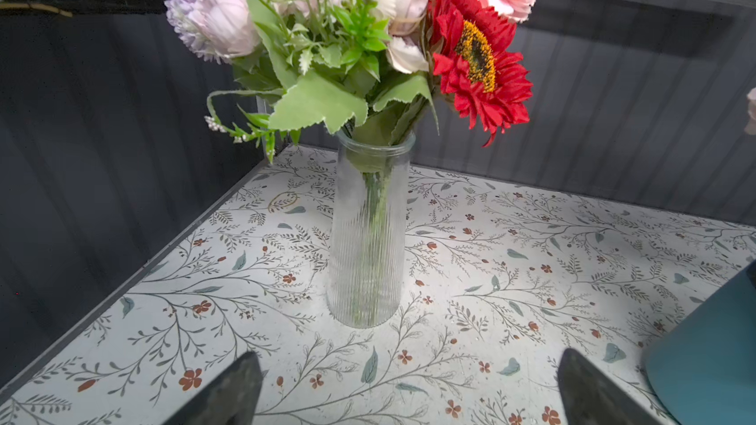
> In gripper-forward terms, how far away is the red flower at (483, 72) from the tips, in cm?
14
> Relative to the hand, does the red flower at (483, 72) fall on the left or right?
right
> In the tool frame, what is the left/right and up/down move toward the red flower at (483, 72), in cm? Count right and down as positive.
[+5, -7]
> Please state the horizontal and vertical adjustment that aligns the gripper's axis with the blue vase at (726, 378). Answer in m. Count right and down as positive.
[+0.27, +0.15]
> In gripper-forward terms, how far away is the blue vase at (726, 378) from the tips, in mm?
95
